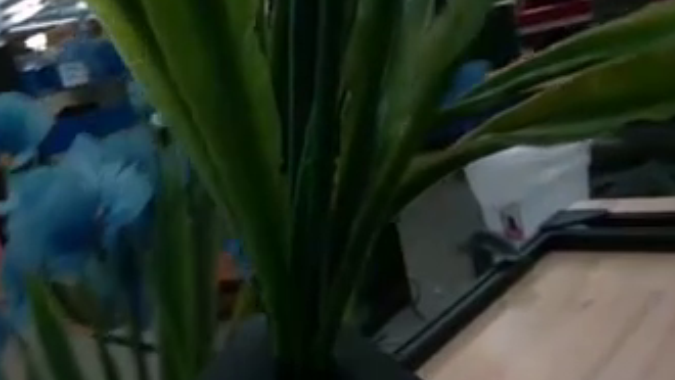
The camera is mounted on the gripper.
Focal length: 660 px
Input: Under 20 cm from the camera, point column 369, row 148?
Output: Yep.
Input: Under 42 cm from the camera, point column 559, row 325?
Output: Nope.
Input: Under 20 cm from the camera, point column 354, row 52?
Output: Yep.
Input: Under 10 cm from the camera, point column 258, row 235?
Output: Yep.
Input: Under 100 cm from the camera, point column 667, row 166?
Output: Nope.
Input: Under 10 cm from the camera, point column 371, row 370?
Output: Yep.
